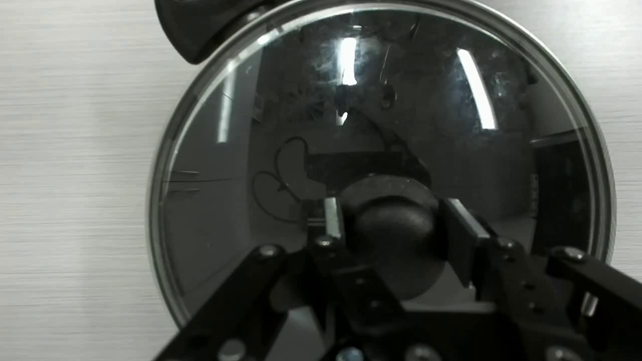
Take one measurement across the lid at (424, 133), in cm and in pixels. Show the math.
Physical span ~ 23.1 cm
Endpoints: (153, 175), (588, 109)
Apparent span = sqrt((588 - 153)**2 + (175 - 109)**2) = 440 px
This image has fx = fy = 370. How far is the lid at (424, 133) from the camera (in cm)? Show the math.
Depth = focal length * physical span / apparent span = 370 * 23.1 / 440 = 19.4 cm
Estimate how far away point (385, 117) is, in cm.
19.1
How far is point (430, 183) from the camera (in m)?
0.20
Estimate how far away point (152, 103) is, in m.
0.31
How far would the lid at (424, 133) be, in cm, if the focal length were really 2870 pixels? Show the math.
Depth = focal length * physical span / apparent span = 2870 * 23.1 / 440 = 150.7 cm
